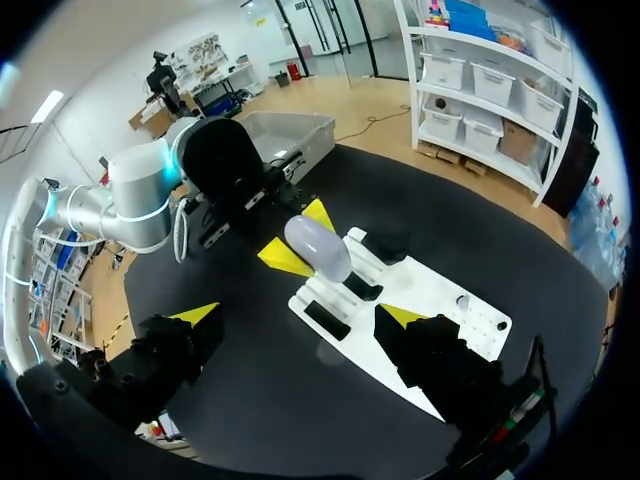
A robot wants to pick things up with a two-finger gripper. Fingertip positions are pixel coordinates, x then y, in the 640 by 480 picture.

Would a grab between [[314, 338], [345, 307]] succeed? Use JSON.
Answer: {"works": true}

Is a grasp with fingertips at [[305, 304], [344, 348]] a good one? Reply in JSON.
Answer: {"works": false, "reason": "blocked"}

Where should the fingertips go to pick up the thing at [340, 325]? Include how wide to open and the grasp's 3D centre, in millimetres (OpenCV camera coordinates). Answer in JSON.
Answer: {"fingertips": [[317, 334], [339, 309]], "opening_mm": 42, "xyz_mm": [28, 113, 252]}

